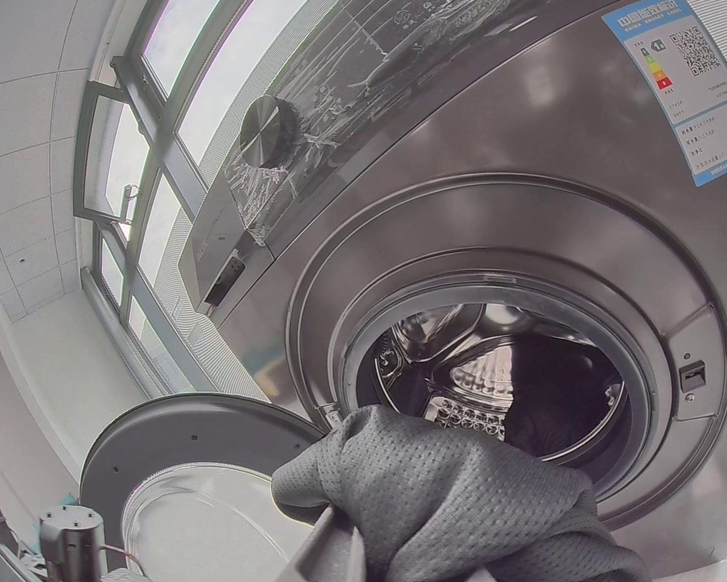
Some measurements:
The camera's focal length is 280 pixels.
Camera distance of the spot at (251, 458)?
12 in.

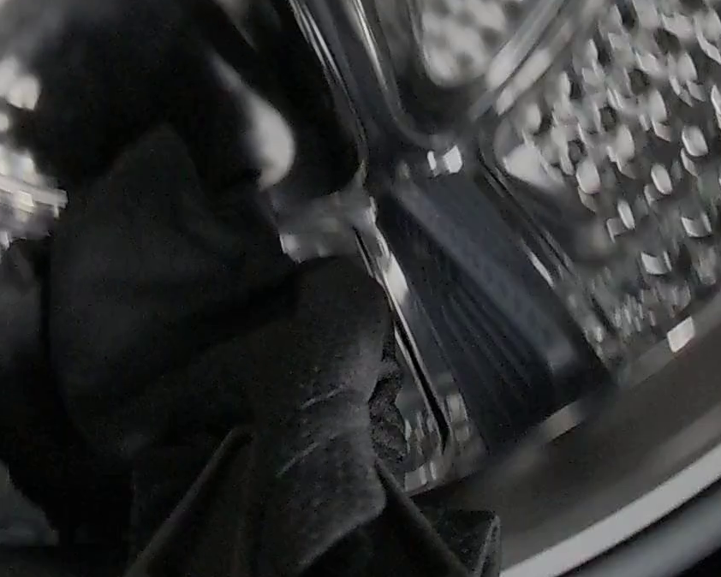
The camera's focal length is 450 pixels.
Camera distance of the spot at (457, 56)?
9 in.

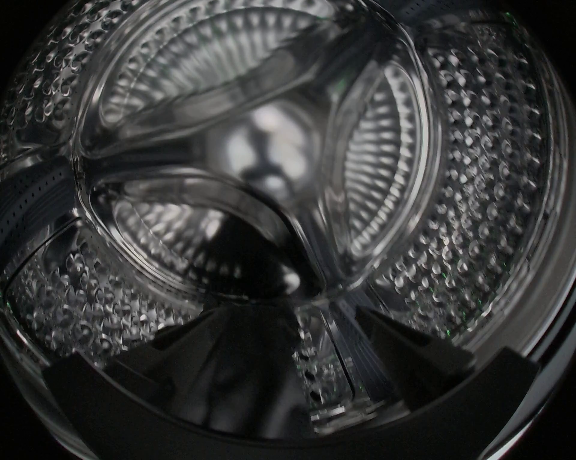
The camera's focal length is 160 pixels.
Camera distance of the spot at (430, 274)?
8 in.

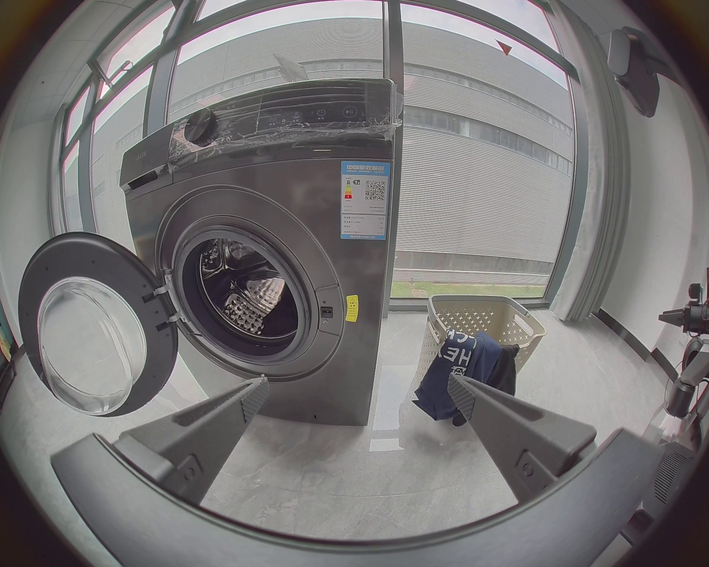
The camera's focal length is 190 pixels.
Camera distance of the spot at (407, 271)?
46 in.

